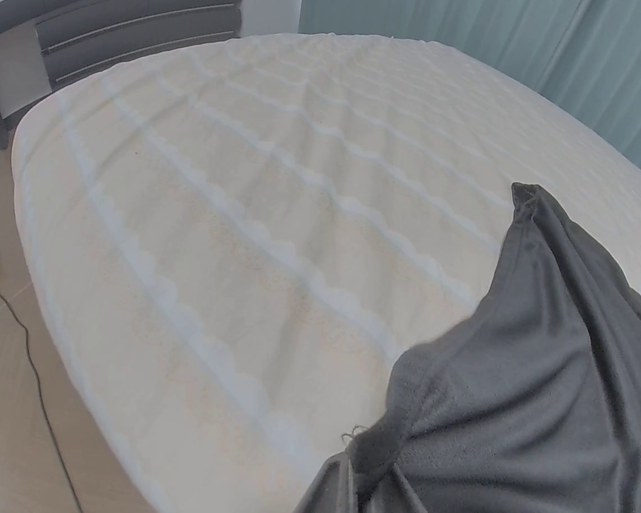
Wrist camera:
> In this picture, how far from the camera is the point at (130, 149), in millimetres? Return JSON.
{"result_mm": 272}
> How far away does the point at (305, 377) sit from the point where this was shot, in millimetres? Return JSON.
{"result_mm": 145}
> Compute the norm of the vector from the point at (501, 363) to the point at (434, 148). Give it in millimetres. Return JSON.
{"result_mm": 275}
> For this image, determine the depth of the point at (501, 363). Give it in millimetres. Return JSON.
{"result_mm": 143}
> Say the depth of the point at (434, 148). Give it in millimetres. Return JSON.
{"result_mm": 335}
> Tell me how far into the scene the point at (342, 380) sits, measured from the camera. Give it in millimetres. Return JSON.
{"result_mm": 145}
